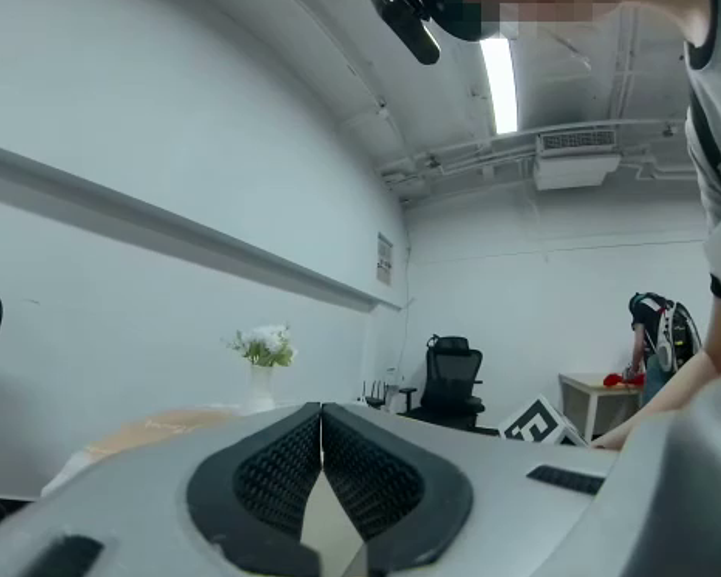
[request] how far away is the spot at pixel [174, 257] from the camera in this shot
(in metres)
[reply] 0.90m
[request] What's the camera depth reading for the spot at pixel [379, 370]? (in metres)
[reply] 2.63m
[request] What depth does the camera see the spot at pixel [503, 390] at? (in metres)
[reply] 2.42m
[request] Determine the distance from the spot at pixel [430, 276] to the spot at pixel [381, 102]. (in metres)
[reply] 2.09m
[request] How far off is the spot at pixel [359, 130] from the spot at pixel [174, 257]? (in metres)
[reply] 2.21m
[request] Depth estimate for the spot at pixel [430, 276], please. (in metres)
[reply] 3.08m
